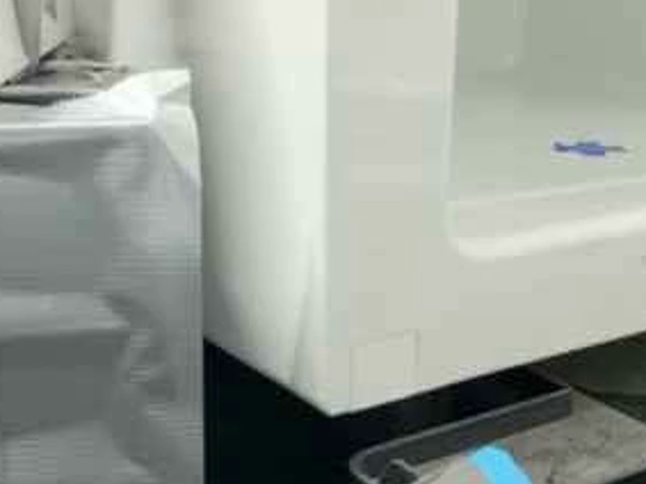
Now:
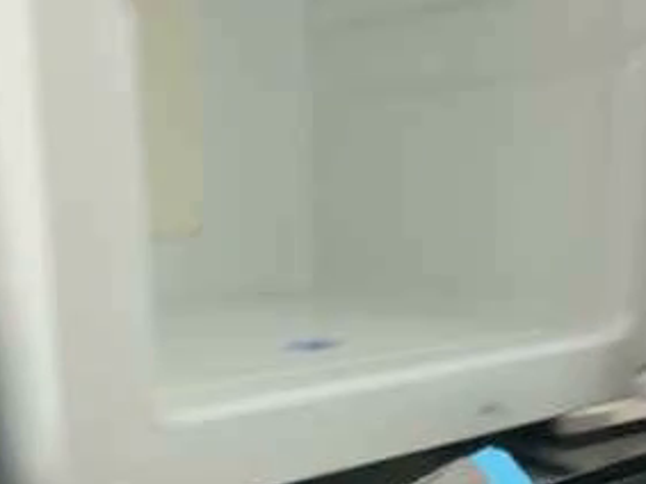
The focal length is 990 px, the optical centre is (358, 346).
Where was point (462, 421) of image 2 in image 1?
out of view
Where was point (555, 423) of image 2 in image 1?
out of view
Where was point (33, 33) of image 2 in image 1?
out of view
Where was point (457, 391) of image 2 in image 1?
out of view
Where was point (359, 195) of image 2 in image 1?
out of view
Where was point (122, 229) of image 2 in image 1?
out of view
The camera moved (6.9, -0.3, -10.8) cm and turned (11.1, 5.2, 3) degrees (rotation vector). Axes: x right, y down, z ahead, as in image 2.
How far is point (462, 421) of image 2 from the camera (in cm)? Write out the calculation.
Match in image 1: out of view, so can't triangulate
Depth: about 44.4 cm
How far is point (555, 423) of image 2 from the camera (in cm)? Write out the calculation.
Match in image 1: out of view, so can't triangulate
Depth: about 52.5 cm
